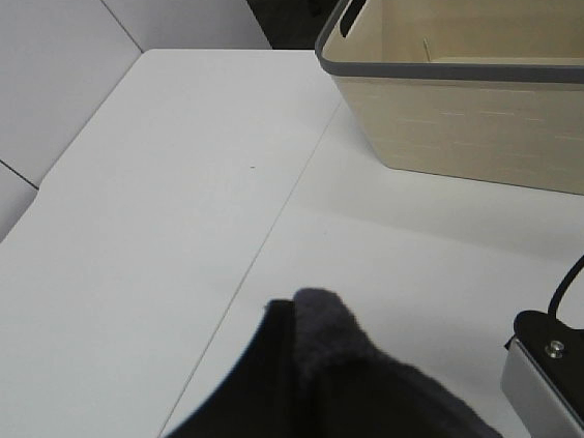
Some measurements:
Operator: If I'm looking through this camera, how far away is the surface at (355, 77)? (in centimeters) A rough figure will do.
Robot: ~56 centimeters
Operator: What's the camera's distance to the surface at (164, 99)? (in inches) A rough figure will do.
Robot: ~42 inches
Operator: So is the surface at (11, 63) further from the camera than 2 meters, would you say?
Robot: no
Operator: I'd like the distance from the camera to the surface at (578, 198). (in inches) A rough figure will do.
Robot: ~23 inches
